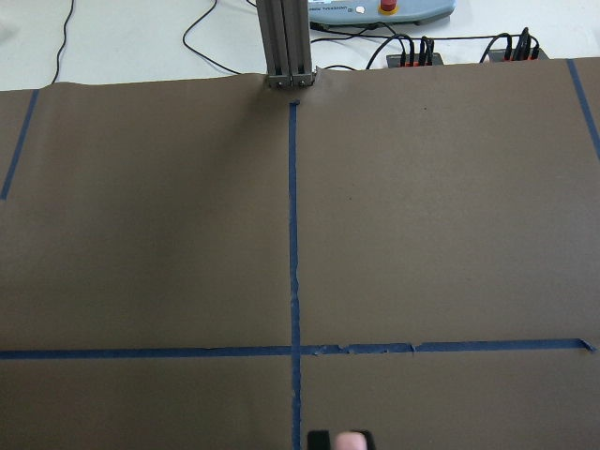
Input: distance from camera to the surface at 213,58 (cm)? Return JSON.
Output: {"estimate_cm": 82.1}
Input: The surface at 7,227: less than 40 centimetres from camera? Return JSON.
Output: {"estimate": false}
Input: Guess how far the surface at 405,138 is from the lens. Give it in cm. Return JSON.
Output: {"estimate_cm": 58.6}
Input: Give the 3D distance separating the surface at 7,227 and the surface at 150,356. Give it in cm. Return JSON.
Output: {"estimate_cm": 27.4}
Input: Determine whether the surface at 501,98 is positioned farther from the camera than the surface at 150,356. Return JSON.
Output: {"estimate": true}
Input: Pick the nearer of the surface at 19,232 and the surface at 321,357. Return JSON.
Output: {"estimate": "surface at 321,357"}
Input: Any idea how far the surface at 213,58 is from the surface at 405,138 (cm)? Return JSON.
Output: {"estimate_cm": 43.4}
